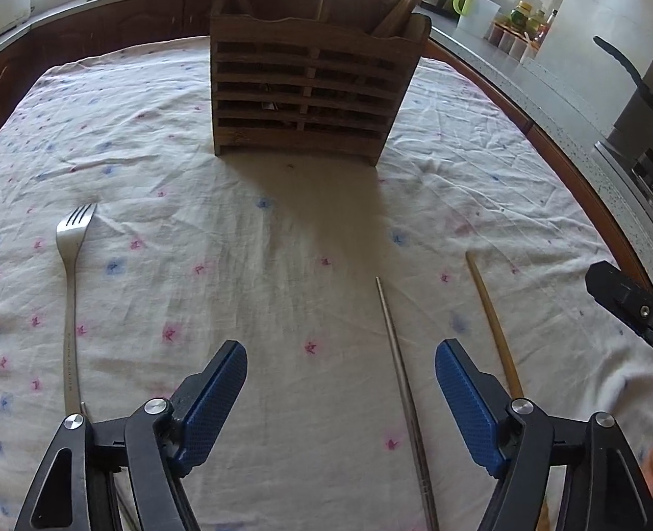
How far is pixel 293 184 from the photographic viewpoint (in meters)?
0.227

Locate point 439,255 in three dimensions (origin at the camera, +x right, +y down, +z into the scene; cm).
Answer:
(8.1, -0.7, 21.6)

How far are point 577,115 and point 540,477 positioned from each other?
2.613 feet

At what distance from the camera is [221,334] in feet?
0.509

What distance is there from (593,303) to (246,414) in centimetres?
31.4

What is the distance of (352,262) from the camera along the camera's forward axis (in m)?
0.197

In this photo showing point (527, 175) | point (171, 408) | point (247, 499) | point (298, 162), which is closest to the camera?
point (171, 408)

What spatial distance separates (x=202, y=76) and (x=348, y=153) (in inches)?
8.77

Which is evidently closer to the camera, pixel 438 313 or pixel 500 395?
pixel 500 395

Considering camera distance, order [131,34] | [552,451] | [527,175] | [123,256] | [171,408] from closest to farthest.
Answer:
[552,451] → [171,408] → [123,256] → [527,175] → [131,34]

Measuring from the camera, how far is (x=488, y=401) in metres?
0.071

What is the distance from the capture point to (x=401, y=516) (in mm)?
116

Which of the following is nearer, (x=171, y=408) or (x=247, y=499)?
(x=171, y=408)

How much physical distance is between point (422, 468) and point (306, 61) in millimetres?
253

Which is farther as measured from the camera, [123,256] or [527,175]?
[527,175]

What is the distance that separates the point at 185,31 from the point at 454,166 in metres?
1.160

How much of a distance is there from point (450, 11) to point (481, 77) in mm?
887

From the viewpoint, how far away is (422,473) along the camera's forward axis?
0.130 metres

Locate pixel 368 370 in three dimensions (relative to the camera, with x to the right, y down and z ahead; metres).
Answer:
(0.022, 0.056, 0.160)

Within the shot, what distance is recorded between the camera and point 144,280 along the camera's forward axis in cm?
16.1

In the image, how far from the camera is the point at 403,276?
199mm

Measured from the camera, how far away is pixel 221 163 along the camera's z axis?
0.743 ft

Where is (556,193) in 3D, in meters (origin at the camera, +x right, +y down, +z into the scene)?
(0.294, -0.092, 0.318)
